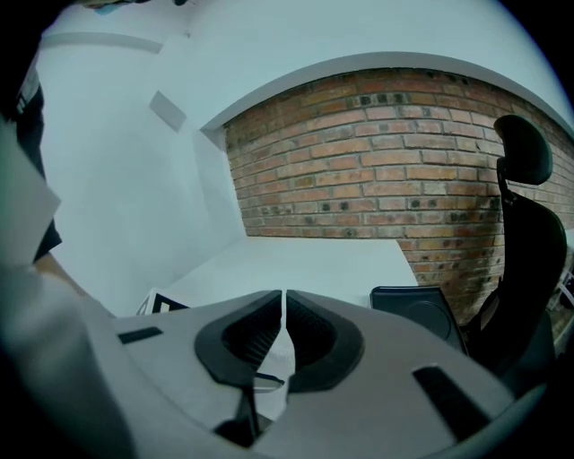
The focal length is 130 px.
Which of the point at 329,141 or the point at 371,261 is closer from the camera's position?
the point at 371,261

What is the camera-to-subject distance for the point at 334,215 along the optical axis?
56.5cm

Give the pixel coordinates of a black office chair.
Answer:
[525, 223]

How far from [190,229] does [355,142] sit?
2.565ft

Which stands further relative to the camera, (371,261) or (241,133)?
(241,133)

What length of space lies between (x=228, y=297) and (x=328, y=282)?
29.8cm

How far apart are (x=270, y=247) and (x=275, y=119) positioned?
1.960ft

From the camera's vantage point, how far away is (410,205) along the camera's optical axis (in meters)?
0.41

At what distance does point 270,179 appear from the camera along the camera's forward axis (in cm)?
63.8

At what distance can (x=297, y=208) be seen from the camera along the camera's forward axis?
2.068 ft

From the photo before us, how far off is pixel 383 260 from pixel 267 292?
1.432 feet

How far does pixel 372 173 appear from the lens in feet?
1.46

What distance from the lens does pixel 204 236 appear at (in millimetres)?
607

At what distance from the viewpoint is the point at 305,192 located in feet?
1.93

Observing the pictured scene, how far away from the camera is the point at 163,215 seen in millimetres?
443

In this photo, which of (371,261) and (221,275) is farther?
(221,275)

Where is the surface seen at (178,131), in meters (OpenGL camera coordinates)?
(-0.524, 0.459, -0.465)

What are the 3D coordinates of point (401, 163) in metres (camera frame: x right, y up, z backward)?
(0.420, 0.232, -0.384)
